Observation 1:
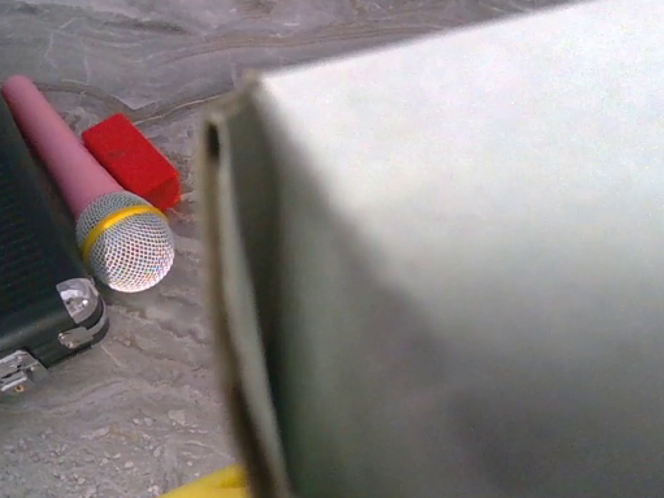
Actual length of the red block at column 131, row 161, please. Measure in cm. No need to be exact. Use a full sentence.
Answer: The actual length of the red block at column 131, row 161 is close to 7 cm.
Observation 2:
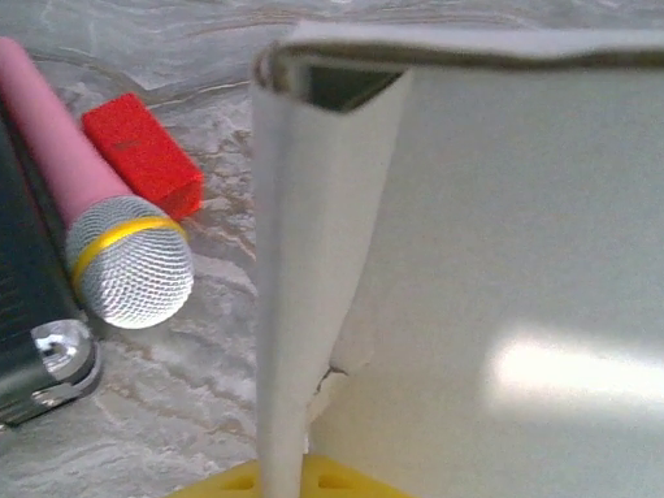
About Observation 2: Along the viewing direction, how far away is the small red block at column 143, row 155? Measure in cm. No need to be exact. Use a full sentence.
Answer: The distance from the camera to the small red block at column 143, row 155 is 24 cm.
